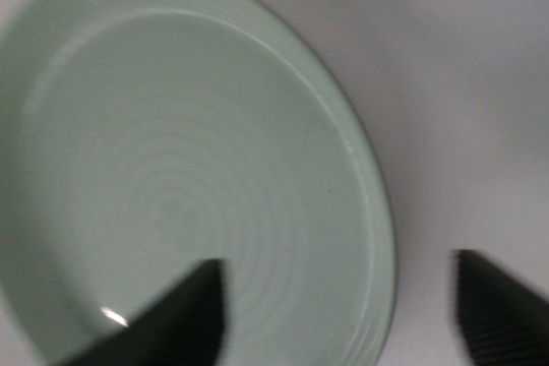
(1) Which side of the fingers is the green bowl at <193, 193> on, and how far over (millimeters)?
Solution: left: 58 mm
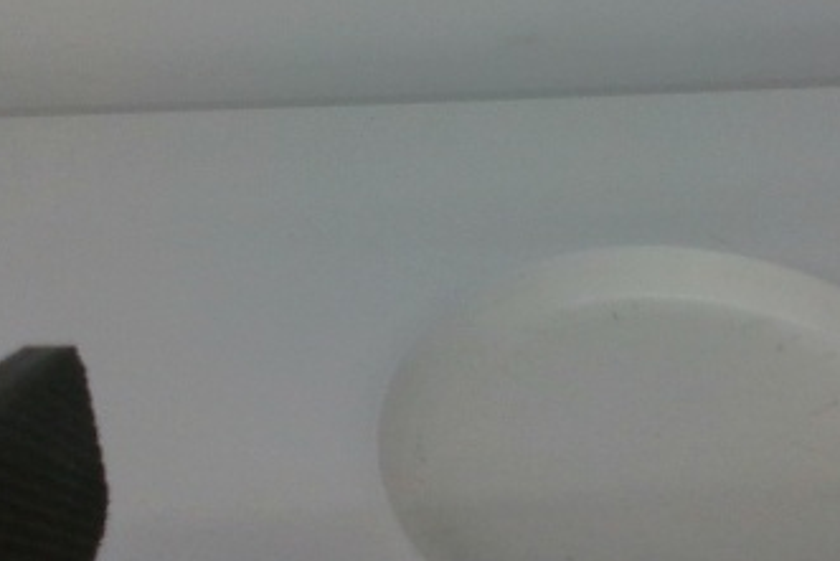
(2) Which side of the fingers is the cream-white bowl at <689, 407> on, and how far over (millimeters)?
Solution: right: 58 mm
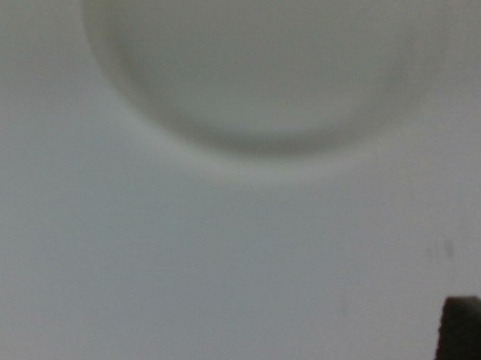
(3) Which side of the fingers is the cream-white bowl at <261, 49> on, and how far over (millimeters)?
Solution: right: 43 mm
